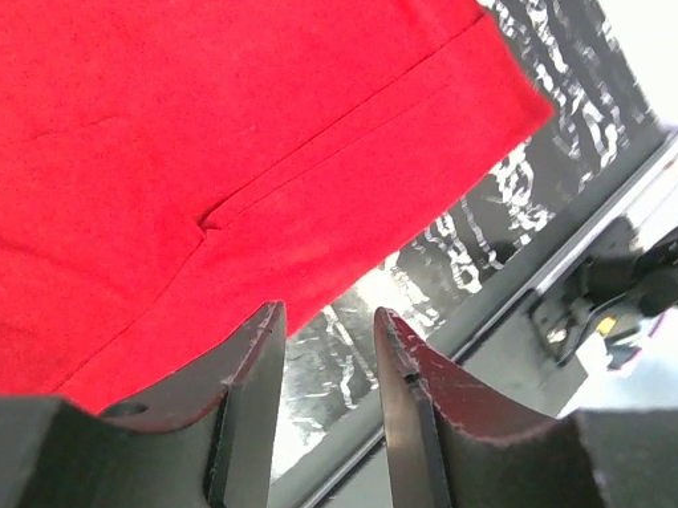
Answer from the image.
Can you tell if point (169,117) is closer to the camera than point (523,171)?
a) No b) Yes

b) Yes

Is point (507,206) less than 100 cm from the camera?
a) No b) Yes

b) Yes

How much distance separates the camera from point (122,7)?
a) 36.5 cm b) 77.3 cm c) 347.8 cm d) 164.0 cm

a) 36.5 cm

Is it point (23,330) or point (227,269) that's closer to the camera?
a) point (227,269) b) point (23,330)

b) point (23,330)

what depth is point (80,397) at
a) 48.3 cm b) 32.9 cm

b) 32.9 cm

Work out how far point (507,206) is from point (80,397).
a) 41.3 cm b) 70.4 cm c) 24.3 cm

a) 41.3 cm

